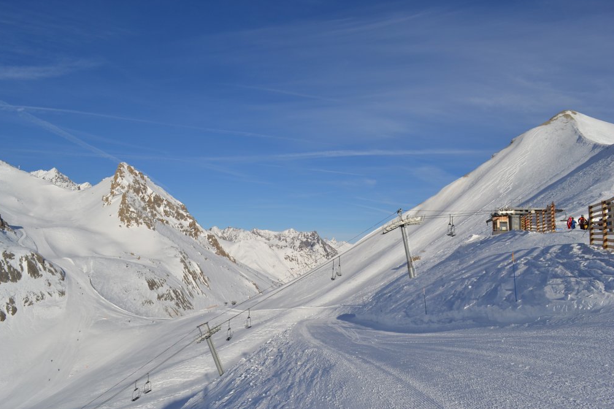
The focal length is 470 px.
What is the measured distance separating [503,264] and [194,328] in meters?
34.8

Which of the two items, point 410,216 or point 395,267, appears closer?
point 410,216

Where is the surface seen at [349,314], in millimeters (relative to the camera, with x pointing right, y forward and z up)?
(3193, 35147, -8210)

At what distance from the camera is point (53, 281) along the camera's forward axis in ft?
248

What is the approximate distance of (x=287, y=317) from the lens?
39.5 m

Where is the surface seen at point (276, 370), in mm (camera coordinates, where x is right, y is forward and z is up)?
(-1213, 19136, -6727)

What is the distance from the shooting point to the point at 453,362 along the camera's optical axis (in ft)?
44.4

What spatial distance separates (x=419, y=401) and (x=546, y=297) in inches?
425

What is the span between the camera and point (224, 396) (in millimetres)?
18589

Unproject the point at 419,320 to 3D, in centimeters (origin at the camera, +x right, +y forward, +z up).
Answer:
(584, 2446, -600)

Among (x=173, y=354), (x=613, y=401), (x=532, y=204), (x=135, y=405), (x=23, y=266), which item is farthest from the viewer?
(x=23, y=266)

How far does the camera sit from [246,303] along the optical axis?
2547 inches

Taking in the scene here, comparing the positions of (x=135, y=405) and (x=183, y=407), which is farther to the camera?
(x=135, y=405)

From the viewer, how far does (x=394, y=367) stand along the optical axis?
1440cm

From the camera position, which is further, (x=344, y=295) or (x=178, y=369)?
(x=344, y=295)

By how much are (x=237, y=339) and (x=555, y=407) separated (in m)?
28.5

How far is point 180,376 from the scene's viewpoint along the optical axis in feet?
103

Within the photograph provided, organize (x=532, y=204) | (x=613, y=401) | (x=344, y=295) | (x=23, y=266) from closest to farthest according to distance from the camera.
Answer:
(x=613, y=401) → (x=344, y=295) → (x=532, y=204) → (x=23, y=266)

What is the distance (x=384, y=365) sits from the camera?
15.1m

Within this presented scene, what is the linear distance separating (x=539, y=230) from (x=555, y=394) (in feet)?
104

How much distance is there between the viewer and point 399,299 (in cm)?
3058

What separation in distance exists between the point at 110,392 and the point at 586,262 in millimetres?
35150

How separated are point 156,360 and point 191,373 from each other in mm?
13137
